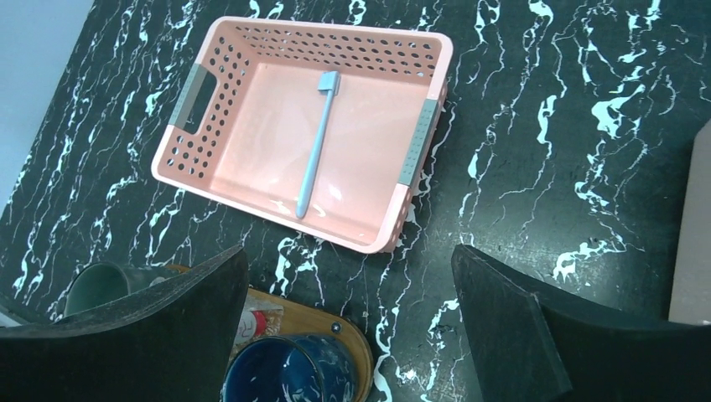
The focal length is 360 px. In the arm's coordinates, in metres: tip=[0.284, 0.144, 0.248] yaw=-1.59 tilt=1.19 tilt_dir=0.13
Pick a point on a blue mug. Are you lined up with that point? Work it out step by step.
Blue mug: pixel (288, 373)
Going straight down, the gripper lands at: (429, 284)
Offset right in the picture ~ -0.125 m
Offset up in the picture ~ -0.079 m
Picture right, in the arm's axes = (cos(yaw), sin(yaw)) = (cos(-1.59), sin(-1.59)) = (-0.019, -1.000)
Picture up, in the arm's axes = (-sin(yaw), cos(yaw)) = (1.000, -0.019)
Move = offset right * picture right + offset up * picture up = -0.125 * (-0.019, -1.000) + (-0.079) * (1.000, -0.019) = (-0.077, 0.127) m
Target = tip + move = (0.284, 0.144) + (-0.077, 0.127) = (0.207, 0.271) m
Distance to move = sqrt((-0.077)**2 + 0.127**2) = 0.149 m
Lined up (within 0.02 m)? 0.149 >= 0.02, so no
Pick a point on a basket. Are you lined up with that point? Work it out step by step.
Basket: pixel (226, 92)
Going straight down, the gripper lands at: (429, 284)
Offset right in the picture ~ -0.235 m
Offset up in the picture ~ 0.247 m
Picture right, in the arm's axes = (cos(yaw), sin(yaw)) = (cos(-1.59), sin(-1.59)) = (-0.019, -1.000)
Picture up, in the arm's axes = (-sin(yaw), cos(yaw)) = (1.000, -0.019)
Move = offset right * picture right + offset up * picture up = -0.235 * (-0.019, -1.000) + 0.247 * (1.000, -0.019) = (0.251, 0.230) m
Target = tip + move = (0.284, 0.144) + (0.251, 0.230) = (0.535, 0.374) m
Distance to move = sqrt(0.251**2 + 0.230**2) = 0.340 m
Lined up (within 0.02 m)? 0.340 >= 0.02, so no
